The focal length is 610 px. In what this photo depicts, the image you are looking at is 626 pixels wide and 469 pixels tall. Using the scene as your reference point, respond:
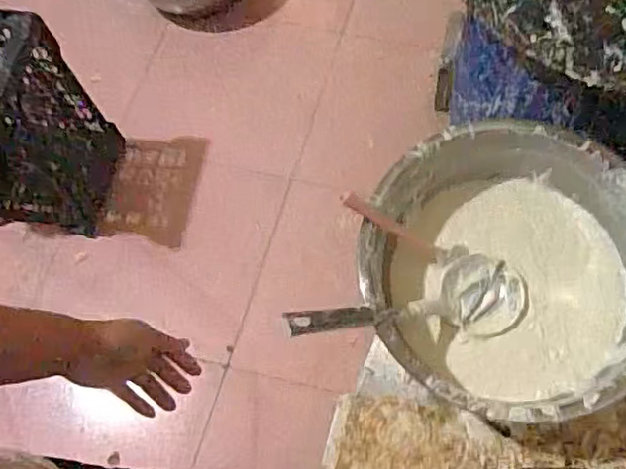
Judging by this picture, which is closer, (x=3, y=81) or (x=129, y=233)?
(x=3, y=81)

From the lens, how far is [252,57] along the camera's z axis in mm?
1930

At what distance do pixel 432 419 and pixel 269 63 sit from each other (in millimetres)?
1386

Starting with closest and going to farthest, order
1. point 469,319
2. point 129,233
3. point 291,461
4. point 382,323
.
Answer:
point 382,323
point 469,319
point 291,461
point 129,233

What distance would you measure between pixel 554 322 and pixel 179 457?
0.944 metres

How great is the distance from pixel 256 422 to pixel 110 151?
2.627ft

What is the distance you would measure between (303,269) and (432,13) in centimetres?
75.1

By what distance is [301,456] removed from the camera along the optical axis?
1.387 m

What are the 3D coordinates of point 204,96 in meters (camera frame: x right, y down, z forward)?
(-0.323, -0.418, 1.933)

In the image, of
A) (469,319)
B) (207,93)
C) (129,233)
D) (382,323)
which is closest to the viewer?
(382,323)

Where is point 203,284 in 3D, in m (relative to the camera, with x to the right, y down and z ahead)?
(-0.270, 0.126, 1.582)

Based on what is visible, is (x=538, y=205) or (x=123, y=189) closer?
(x=538, y=205)

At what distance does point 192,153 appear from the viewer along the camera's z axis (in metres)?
1.691

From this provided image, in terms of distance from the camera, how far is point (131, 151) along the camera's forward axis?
171.0 cm

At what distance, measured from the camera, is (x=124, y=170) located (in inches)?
67.04

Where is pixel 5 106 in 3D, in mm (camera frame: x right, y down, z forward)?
(-689, -289, 1501)

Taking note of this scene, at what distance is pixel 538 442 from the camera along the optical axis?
74.5 cm

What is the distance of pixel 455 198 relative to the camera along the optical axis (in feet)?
2.901

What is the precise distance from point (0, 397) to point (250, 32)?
1204mm

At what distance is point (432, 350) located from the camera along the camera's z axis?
779 mm

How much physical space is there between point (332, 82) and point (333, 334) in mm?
770

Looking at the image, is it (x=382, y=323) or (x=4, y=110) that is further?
(x=4, y=110)

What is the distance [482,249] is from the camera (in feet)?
2.770
